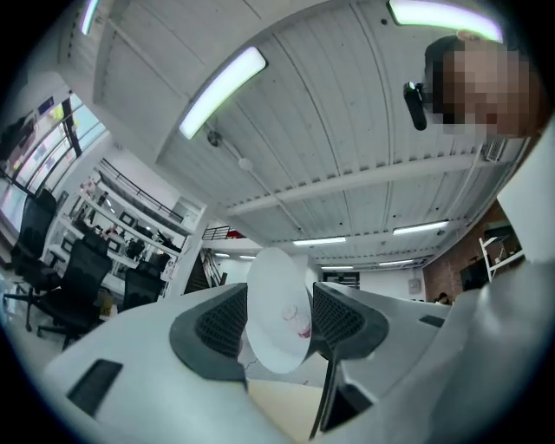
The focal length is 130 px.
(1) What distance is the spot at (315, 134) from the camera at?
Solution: Approximately 133.5 centimetres.
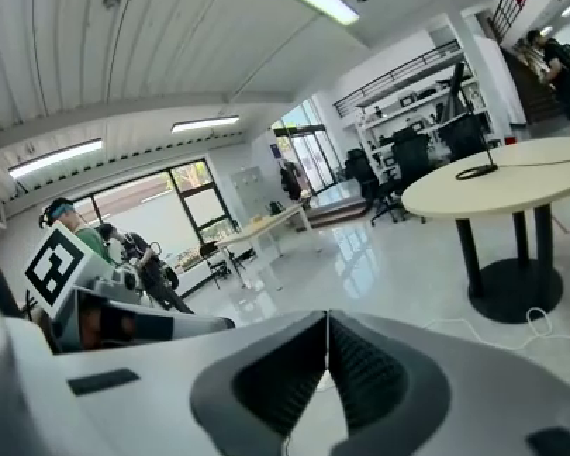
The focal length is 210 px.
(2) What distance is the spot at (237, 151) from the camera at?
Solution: Approximately 529.2 centimetres.
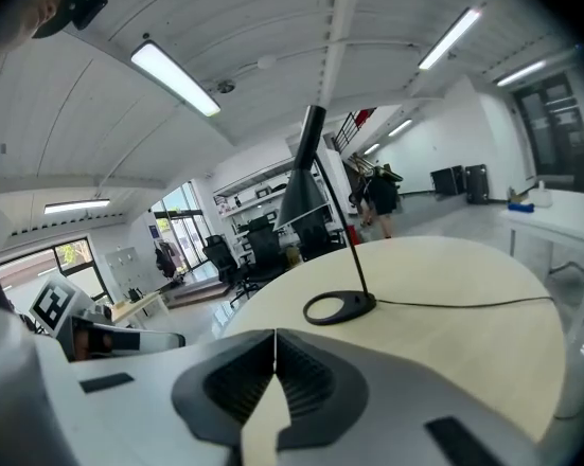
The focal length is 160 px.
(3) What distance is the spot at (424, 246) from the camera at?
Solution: Approximately 58.6 centimetres.
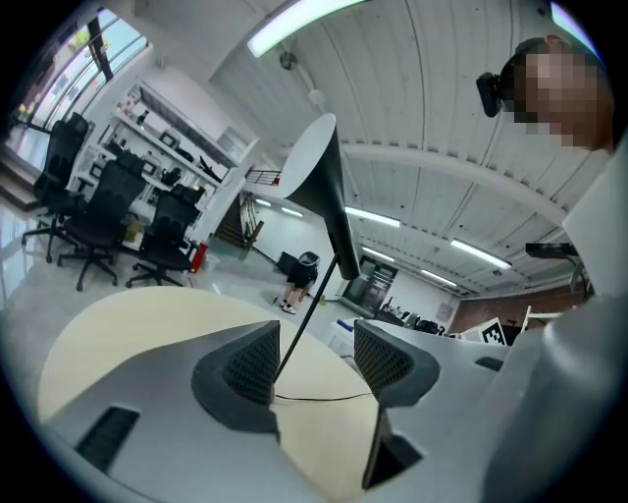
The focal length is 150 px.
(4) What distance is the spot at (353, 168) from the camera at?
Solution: Approximately 235.7 centimetres.
